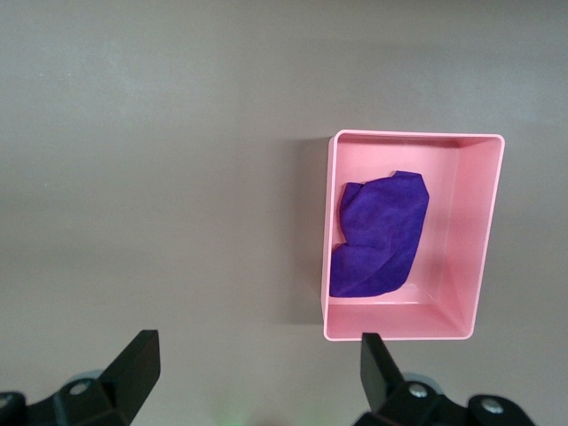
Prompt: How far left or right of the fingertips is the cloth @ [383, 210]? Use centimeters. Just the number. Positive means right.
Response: 17.5

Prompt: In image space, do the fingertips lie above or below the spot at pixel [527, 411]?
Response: above

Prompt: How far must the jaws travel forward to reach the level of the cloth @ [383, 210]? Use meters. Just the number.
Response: 0.404

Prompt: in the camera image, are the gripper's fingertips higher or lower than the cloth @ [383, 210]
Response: lower

